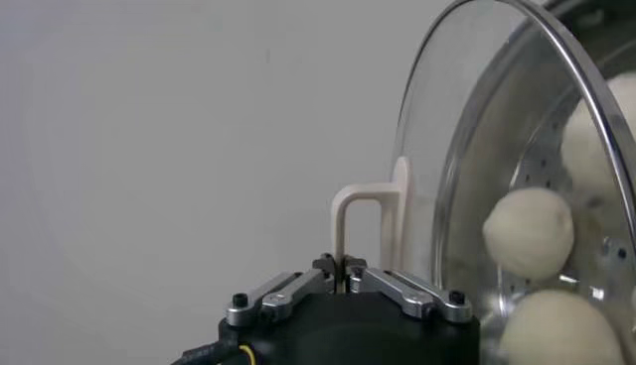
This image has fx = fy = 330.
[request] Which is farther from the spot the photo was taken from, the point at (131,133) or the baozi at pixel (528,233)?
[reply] The point at (131,133).
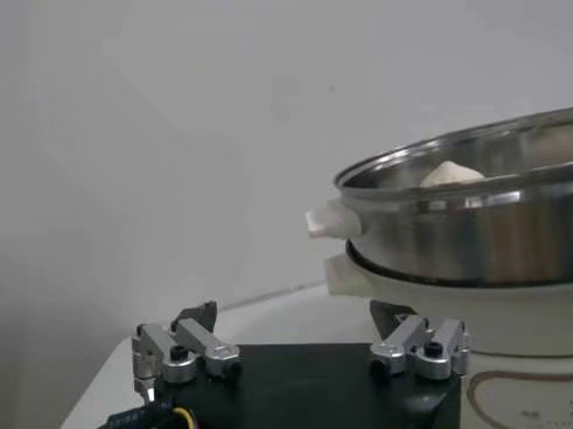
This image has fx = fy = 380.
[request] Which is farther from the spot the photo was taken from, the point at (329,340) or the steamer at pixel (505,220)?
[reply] The point at (329,340).
